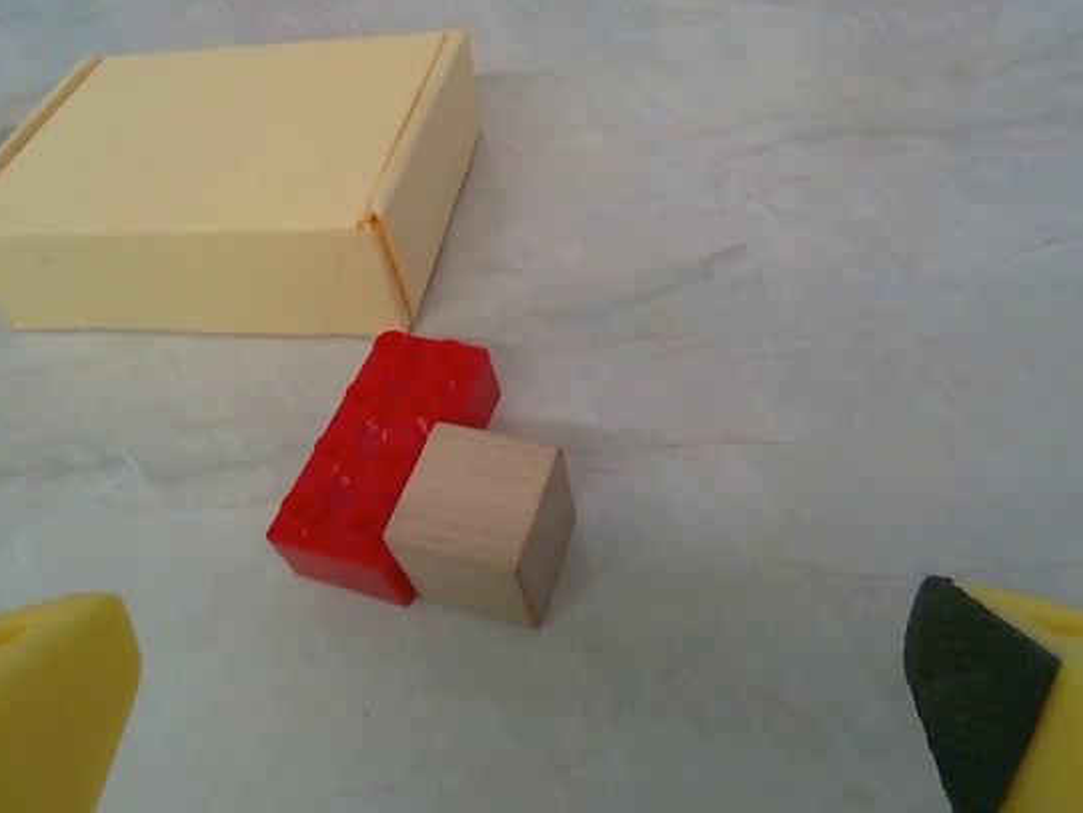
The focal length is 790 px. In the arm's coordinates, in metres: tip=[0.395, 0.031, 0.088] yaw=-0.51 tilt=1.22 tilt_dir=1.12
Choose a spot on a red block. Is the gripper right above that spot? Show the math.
Red block: pixel (413, 383)
Where the gripper would land: (589, 796)
Error right in the picture ~ -0.035 m
Error up in the picture ~ 0.088 m
Picture right, in the arm's axes = (cos(yaw), sin(yaw)) = (cos(-0.51), sin(-0.51)) = (0.873, -0.488)
Picture up, in the arm's axes = (-sin(yaw), cos(yaw)) = (0.488, 0.873)
Move = error right * picture right + error up * picture up = -0.035 * (0.873, -0.488) + 0.088 * (0.488, 0.873) = (0.012, 0.094) m
New position = tip + move = (0.395, 0.031) + (0.012, 0.094) = (0.407, 0.125) m
Distance to move = sqrt(0.012**2 + 0.094**2) = 0.095 m
Lined up (within 0.02 m)? 0.095 >= 0.02, so no
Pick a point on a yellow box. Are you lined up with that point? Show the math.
Yellow box: pixel (267, 191)
Where the gripper would land: (589, 796)
Error right in the picture ~ -0.078 m
Error up in the picture ~ 0.147 m
Picture right, in the arm's axes = (cos(yaw), sin(yaw)) = (cos(-0.51), sin(-0.51)) = (0.873, -0.488)
Picture up, in the arm's axes = (-sin(yaw), cos(yaw)) = (0.488, 0.873)
Move = error right * picture right + error up * picture up = -0.078 * (0.873, -0.488) + 0.147 * (0.488, 0.873) = (0.004, 0.166) m
New position = tip + move = (0.395, 0.031) + (0.004, 0.166) = (0.399, 0.197) m
Distance to move = sqrt(0.004**2 + 0.166**2) = 0.166 m
Lined up (within 0.02 m)? 0.166 >= 0.02, so no
